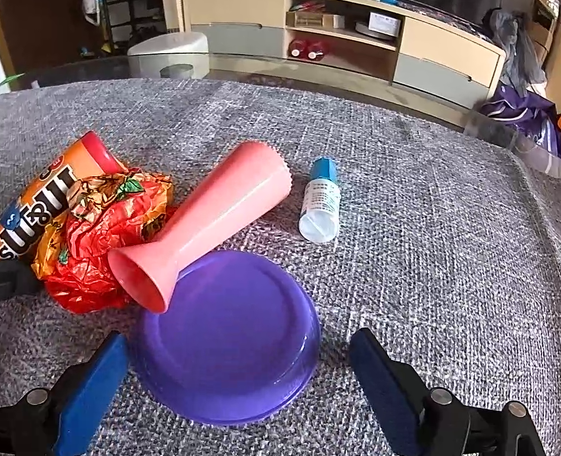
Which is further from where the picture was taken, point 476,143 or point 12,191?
point 476,143

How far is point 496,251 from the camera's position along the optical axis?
0.165m

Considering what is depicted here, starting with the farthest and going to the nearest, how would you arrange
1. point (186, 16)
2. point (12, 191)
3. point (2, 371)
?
1. point (186, 16)
2. point (12, 191)
3. point (2, 371)

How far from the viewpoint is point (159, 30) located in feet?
4.975

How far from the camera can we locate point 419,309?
133mm

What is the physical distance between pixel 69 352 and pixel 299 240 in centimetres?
12.1

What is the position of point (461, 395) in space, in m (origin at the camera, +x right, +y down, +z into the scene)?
(0.084, 0.070, 0.104)

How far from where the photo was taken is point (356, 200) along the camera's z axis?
179 mm

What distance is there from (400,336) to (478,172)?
0.615 ft

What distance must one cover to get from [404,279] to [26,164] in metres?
0.287

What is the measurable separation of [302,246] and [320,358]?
57 mm

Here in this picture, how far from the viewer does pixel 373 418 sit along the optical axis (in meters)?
0.097

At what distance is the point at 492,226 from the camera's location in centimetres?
18.1

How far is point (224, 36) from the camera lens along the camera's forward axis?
1.223 m

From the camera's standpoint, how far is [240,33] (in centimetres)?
120.5

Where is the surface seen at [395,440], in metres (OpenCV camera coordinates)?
(0.036, 0.059, 0.068)

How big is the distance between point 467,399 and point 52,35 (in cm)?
257.9

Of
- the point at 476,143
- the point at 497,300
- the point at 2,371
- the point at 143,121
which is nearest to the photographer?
the point at 2,371

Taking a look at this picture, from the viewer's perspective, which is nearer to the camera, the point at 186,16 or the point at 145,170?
the point at 145,170

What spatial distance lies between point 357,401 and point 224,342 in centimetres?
5.7

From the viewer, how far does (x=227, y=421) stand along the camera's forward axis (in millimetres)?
90

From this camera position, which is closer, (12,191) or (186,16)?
(12,191)

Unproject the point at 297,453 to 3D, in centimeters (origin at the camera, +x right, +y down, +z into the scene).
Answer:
(0.9, 7.9, 8.7)
